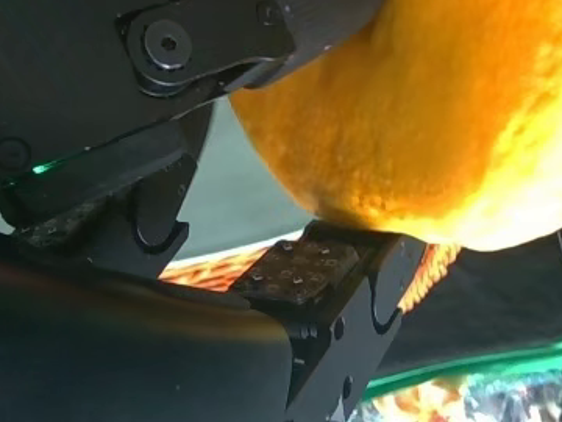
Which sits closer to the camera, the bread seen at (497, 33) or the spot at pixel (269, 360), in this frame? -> the spot at pixel (269, 360)
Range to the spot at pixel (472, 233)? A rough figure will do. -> about 11 cm
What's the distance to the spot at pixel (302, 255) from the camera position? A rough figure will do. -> about 12 cm
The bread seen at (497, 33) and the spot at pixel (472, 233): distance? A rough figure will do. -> about 4 cm
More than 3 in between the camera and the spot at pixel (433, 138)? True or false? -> true
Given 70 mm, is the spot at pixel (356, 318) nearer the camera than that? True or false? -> false
